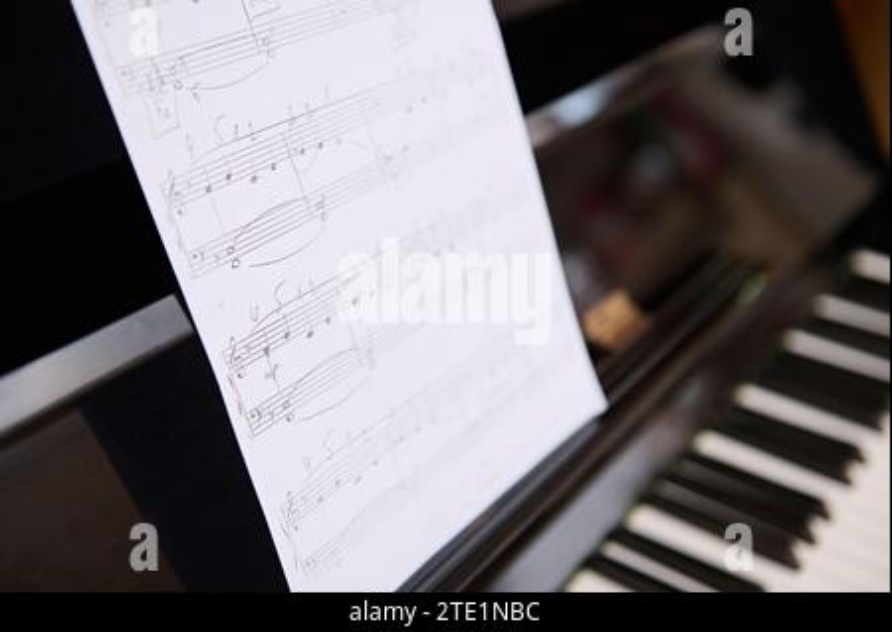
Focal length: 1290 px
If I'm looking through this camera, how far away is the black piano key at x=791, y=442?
72.2 cm
